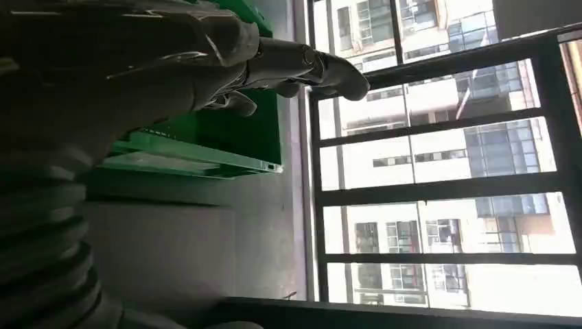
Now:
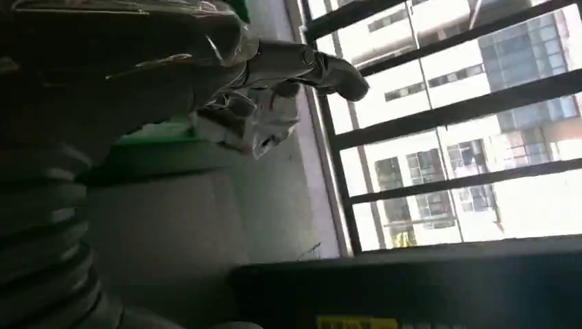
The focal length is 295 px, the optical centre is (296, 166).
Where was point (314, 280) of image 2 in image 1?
[295, 322]
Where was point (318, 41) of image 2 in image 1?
[319, 102]
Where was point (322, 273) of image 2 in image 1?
[304, 316]
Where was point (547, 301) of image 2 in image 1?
out of view
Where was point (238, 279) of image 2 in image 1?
[223, 312]
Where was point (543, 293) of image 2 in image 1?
out of view
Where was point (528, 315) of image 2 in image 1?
out of view
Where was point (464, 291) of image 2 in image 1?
out of view
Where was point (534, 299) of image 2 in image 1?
out of view
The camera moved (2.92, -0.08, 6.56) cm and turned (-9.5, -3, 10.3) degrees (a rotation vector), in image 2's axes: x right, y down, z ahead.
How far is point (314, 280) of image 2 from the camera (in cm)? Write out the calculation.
Match in image 1: (295, 322)
Lens distortion: small
With the camera's turn undone = (295, 322) rotated by (9.5, 3, -10.3) degrees = (332, 261)
Disparity in y = 261 − 280 = -19 px
Pixels from centre = 261 − 166 = 95 px
Depth = (focal length × move down − pixels from centre × move ahead) / disparity = (295 × (-0.08) − 95 × 6.56) / (-19) = (-23.6 − 623.2) / (-19) = -646.8 / (-19) = 34.0 cm
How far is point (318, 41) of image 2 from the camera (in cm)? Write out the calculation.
Match in image 1: (319, 102)
Lens distortion: small
With the camera's turn undone = (319, 102) rotated by (9.5, 3, -10.3) degrees = (319, 43)
Disparity in y = 43 − 41 = 2 px, too small to triangulate
Depth by eye ≈ 338.8 cm
